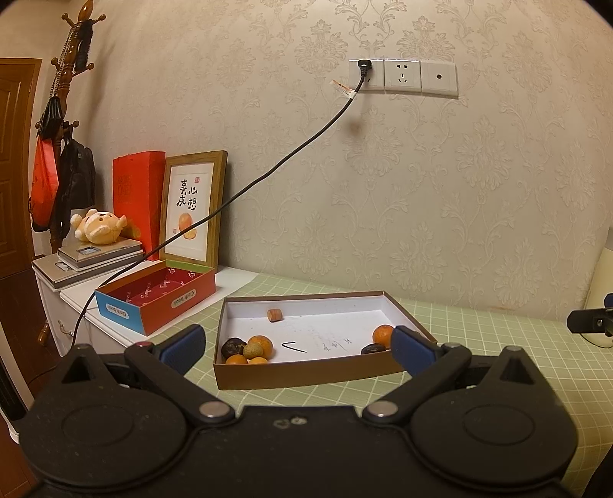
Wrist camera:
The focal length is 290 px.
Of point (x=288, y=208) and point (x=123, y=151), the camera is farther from point (x=123, y=151).
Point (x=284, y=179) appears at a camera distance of 73.0 cm.
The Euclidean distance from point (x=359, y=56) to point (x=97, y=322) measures 86.3 cm.
